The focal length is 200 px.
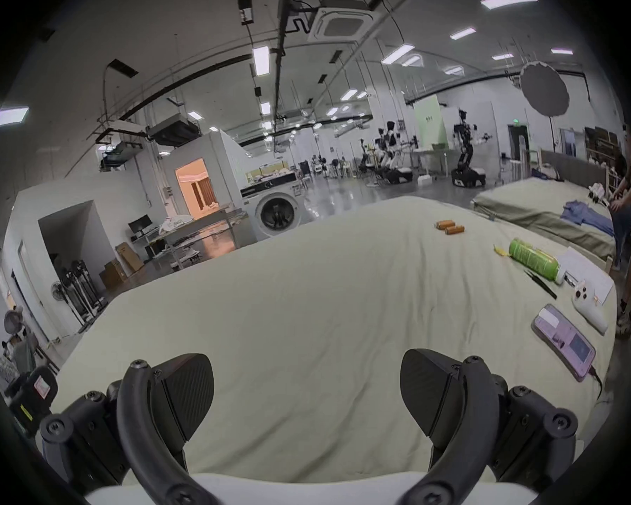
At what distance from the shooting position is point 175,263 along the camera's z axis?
270.7 centimetres

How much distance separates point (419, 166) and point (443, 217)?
646.4 centimetres

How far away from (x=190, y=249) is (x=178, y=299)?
9.515 ft

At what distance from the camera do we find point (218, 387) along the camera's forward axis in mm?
280

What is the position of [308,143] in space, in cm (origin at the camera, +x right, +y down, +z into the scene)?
(-25.7, -424.9, 705.5)

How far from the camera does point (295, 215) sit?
207.1cm

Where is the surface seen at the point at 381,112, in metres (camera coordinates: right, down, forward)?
(2.259, -4.747, 5.522)

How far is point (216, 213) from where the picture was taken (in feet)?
6.130

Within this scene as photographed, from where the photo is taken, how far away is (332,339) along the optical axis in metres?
0.337

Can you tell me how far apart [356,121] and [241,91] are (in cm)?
490.5

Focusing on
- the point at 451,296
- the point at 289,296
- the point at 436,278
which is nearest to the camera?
the point at 451,296

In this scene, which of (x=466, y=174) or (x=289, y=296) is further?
(x=466, y=174)

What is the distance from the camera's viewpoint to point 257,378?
289 mm

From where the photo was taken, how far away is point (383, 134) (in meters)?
4.866

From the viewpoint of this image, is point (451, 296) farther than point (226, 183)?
No

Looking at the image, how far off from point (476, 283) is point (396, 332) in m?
0.221

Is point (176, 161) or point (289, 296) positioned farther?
point (176, 161)

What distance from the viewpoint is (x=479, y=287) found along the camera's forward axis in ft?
1.068

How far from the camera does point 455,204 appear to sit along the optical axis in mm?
2382

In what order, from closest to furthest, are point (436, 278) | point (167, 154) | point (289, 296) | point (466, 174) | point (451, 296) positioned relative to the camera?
1. point (451, 296)
2. point (436, 278)
3. point (289, 296)
4. point (466, 174)
5. point (167, 154)

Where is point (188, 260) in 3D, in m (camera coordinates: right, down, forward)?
(-2.198, 0.128, 3.029)

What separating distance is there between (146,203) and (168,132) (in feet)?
8.013

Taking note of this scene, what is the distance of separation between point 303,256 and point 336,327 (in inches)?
14.04
